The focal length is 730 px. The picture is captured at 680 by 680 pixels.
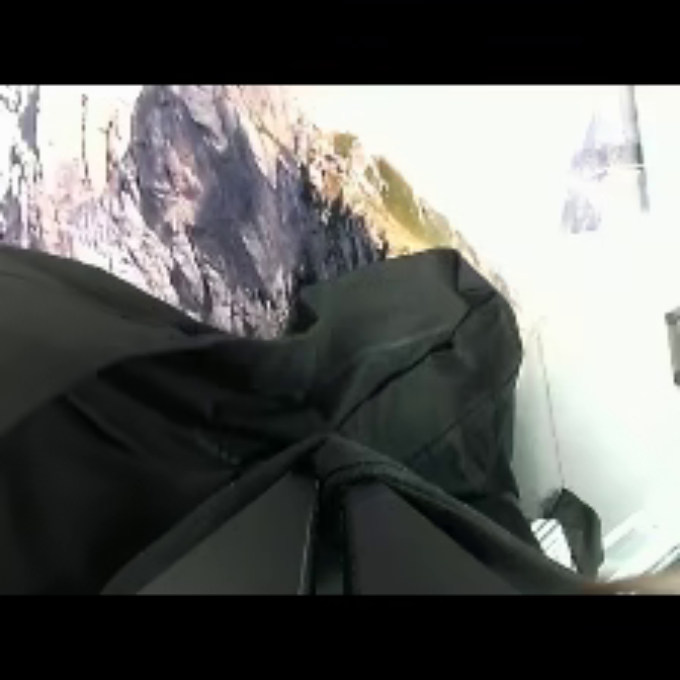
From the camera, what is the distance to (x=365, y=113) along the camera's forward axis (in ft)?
1.724

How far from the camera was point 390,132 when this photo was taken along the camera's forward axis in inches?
21.22

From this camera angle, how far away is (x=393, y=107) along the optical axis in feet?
1.776
